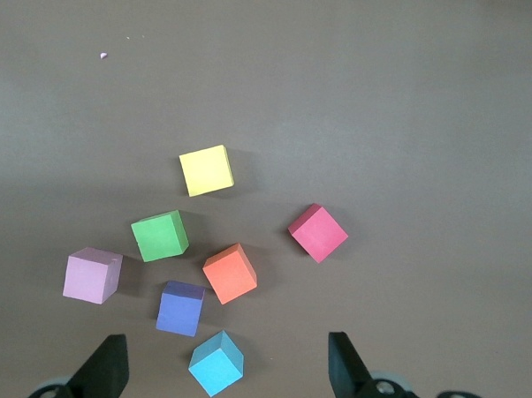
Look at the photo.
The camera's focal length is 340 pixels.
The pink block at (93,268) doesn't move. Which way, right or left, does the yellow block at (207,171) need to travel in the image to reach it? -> Left.
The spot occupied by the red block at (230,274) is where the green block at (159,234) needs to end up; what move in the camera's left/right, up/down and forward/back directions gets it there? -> Right 10.1 cm / down 5.8 cm / forward 0.7 cm.
